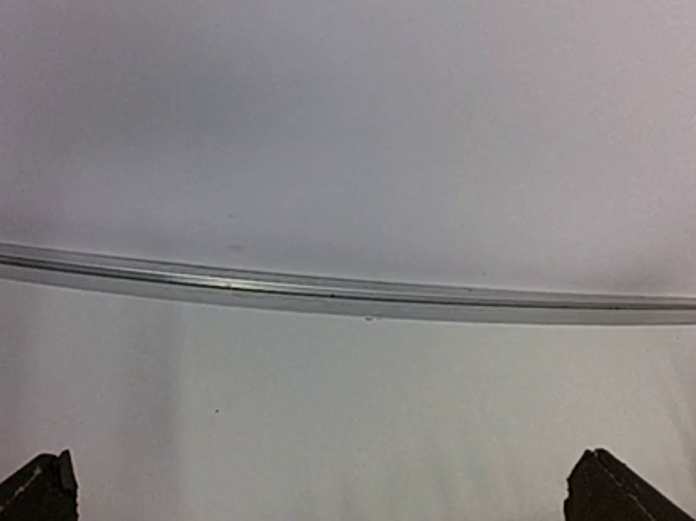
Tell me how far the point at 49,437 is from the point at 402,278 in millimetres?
314

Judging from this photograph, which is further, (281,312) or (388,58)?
(281,312)

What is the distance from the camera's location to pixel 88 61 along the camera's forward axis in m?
0.293

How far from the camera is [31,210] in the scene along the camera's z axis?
37.5cm

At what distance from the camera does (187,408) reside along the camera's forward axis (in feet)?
1.177

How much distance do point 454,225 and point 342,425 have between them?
0.181 metres

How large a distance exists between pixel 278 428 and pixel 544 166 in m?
0.272

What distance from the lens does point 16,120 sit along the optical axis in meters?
0.314

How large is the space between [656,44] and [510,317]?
0.271m

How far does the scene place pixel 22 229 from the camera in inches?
15.31

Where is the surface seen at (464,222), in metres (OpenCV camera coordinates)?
(0.094, -0.030, 0.458)

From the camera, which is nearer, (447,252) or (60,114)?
(60,114)

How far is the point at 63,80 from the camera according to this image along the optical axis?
0.299 metres

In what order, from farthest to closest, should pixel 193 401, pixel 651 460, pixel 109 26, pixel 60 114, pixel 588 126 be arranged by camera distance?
1. pixel 651 460
2. pixel 588 126
3. pixel 193 401
4. pixel 60 114
5. pixel 109 26

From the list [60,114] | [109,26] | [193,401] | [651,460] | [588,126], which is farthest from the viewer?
[651,460]

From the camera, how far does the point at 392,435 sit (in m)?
0.395

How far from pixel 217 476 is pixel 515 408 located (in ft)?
0.788

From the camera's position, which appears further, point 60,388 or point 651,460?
point 651,460

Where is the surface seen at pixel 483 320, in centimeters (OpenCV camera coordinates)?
(11.9, 5.4, 49.9)

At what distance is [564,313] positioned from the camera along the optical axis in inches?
21.51

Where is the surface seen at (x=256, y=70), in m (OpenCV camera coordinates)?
(-0.053, -0.110, 0.318)

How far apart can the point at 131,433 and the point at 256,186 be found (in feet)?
0.610

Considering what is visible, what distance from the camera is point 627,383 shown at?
503mm
